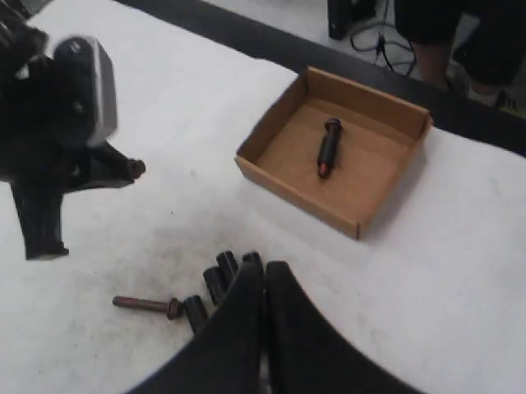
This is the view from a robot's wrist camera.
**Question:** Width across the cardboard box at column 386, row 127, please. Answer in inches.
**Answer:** 6.1 in

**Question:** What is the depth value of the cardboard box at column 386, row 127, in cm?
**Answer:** 45.7 cm

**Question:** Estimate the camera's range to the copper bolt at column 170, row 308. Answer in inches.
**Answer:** 14.9 in

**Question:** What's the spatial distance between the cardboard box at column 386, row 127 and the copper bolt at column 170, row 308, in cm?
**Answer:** 29.9 cm

